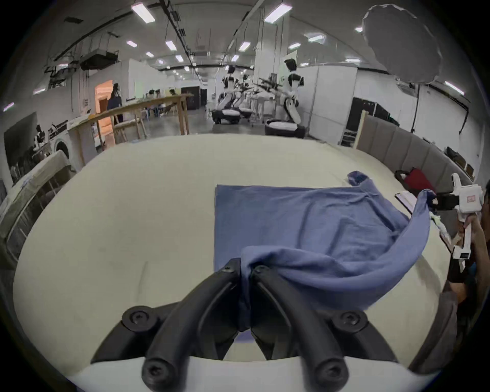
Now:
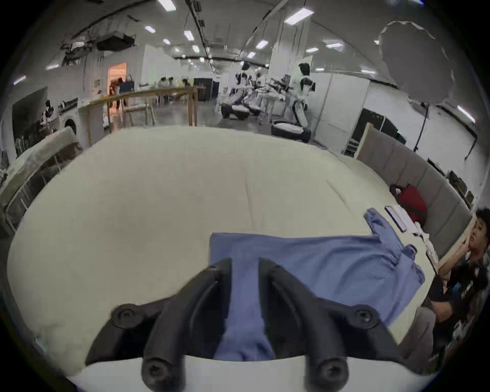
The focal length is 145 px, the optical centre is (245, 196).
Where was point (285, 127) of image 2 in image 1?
[279, 125]
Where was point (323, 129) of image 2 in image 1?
[317, 123]
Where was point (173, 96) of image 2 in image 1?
[163, 108]
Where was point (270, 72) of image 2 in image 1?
[256, 73]
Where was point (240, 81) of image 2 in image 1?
[227, 85]
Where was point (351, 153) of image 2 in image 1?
[348, 143]
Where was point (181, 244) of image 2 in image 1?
[183, 272]
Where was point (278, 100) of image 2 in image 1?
[268, 99]
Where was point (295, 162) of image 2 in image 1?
[297, 160]
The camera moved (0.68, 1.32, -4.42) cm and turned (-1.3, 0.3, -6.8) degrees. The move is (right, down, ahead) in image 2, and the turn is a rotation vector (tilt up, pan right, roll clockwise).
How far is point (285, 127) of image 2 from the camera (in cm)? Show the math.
Match in image 1: (279, 125)
Lens distortion: too large to triangulate
Depth ≈ 219.3 cm
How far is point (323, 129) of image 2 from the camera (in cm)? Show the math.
Match in image 1: (317, 123)
Lens distortion: too large to triangulate
Depth ≈ 271.6 cm
